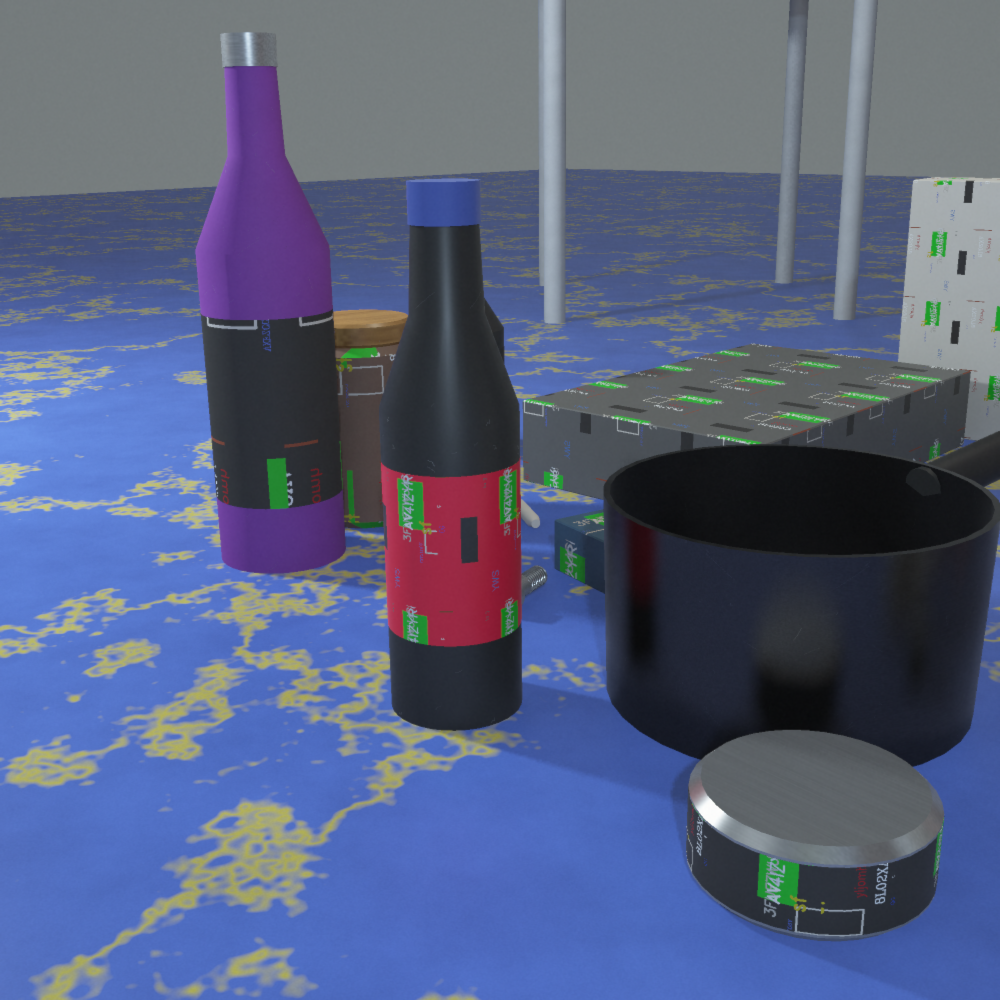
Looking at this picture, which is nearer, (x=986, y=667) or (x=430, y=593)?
(x=430, y=593)

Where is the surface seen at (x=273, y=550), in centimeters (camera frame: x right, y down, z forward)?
(-13.3, 3.0, 71.9)

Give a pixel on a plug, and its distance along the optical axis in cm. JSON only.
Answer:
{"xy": [529, 515], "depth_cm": 79.7}

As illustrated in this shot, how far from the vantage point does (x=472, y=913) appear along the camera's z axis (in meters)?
0.410

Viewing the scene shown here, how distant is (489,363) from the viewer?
1.647 feet

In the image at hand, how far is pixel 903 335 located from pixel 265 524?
57.4cm

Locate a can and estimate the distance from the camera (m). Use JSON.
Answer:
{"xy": [814, 834], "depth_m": 0.390}

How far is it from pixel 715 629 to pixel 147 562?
39.7 centimetres

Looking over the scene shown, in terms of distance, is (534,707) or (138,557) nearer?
(534,707)

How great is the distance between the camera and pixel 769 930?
1.310 feet

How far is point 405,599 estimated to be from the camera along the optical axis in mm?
524

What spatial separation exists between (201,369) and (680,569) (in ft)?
3.117

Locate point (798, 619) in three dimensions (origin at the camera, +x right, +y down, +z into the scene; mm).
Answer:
(115, 46, 470)

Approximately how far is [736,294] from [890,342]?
0.440 m

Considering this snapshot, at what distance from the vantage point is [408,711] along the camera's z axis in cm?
54.0

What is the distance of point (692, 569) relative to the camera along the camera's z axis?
0.483m

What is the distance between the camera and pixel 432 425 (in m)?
0.494

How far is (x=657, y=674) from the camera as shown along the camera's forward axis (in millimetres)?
512
